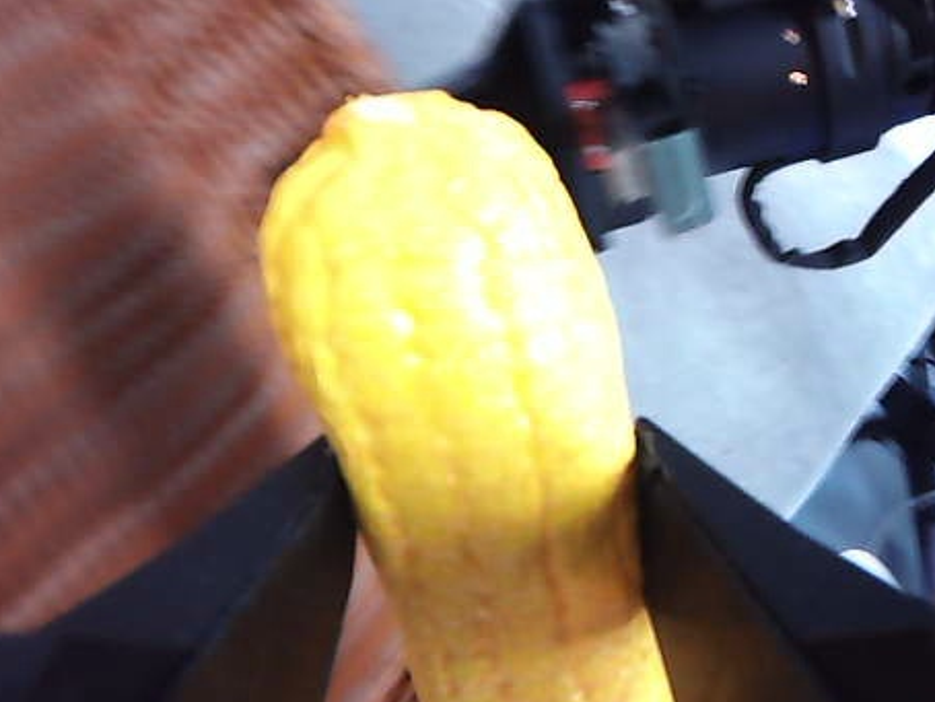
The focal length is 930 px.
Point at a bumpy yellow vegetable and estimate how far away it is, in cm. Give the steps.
Location: (449, 385)
Opposite edges: (351, 490), (624, 386)
Apparent span = √((624 − 351)² + (490 − 386)²) = 292 px
True span ≈ 3.0 cm
Depth = focal length × true span / apparent span = 930 × 3.0 / 292 = 9.6 cm
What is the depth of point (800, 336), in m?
0.62
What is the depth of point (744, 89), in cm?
23.5
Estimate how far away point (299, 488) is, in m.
0.09
